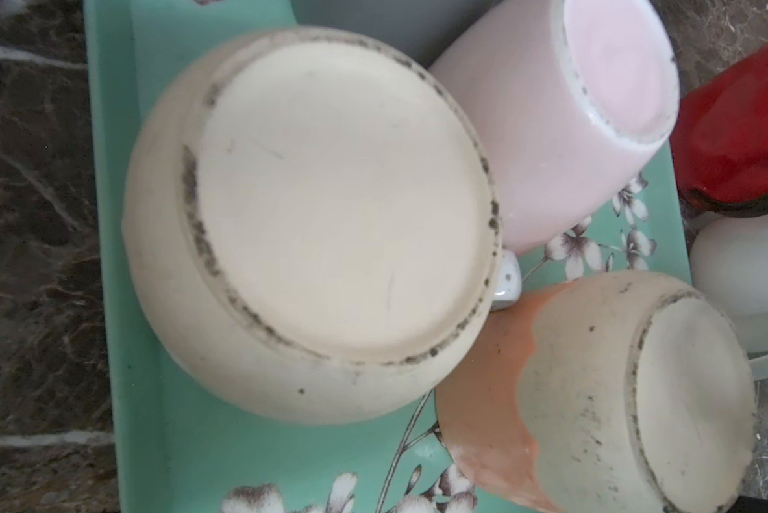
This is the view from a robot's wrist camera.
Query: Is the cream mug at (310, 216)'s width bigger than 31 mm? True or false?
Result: true
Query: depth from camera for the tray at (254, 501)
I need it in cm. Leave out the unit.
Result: 15.7
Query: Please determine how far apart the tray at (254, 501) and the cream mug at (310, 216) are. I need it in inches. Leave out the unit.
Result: 4.6
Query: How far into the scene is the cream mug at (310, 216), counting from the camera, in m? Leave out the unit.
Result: 0.084
